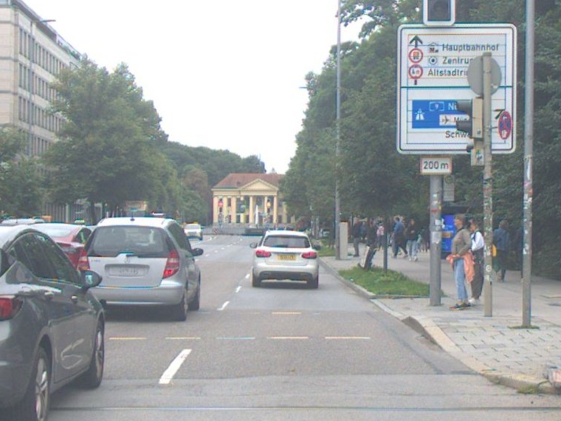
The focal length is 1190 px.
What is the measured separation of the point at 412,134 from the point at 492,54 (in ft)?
7.10

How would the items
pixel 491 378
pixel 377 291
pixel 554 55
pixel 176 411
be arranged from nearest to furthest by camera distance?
1. pixel 176 411
2. pixel 491 378
3. pixel 377 291
4. pixel 554 55

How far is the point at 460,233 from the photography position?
2286 cm

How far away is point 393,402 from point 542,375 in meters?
1.78

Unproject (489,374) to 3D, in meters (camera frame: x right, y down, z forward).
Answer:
(2.04, 1.51, 11.55)

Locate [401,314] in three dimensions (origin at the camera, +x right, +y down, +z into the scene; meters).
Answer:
(2.11, 1.72, 20.69)

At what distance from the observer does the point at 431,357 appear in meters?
13.2

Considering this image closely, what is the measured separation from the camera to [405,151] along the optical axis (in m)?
23.4

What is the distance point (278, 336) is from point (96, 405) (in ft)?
19.8

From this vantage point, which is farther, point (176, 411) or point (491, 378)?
point (491, 378)

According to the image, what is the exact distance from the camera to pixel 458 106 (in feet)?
76.6

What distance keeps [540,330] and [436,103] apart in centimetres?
870

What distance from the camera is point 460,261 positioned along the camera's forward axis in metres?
22.7

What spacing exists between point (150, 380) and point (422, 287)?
1724 centimetres

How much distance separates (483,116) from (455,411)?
47.1 feet

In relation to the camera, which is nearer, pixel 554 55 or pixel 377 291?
pixel 377 291

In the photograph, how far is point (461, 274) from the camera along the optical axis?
22545 mm

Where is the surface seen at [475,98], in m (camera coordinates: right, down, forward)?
(3.83, -2.09, 23.24)

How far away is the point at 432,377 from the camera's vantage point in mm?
11469

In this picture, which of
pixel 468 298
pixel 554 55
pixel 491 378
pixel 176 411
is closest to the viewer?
pixel 176 411

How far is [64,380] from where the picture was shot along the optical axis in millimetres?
9347

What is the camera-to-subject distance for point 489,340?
48.0 feet

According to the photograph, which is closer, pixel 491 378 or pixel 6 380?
pixel 6 380
